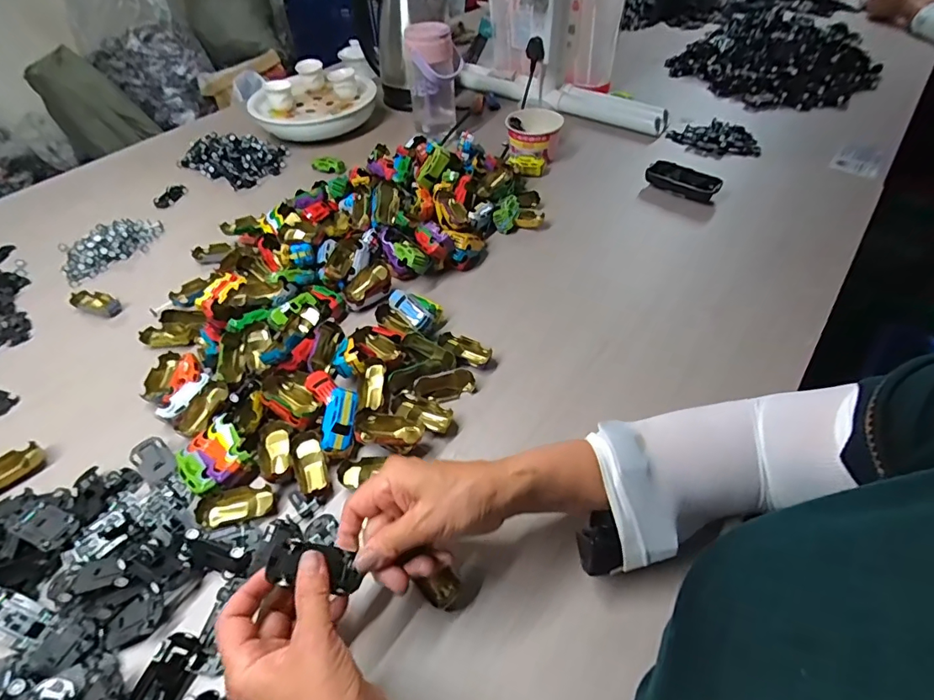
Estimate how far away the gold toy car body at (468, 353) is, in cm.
55.5
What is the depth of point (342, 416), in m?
0.463
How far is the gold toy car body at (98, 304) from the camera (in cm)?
63.3
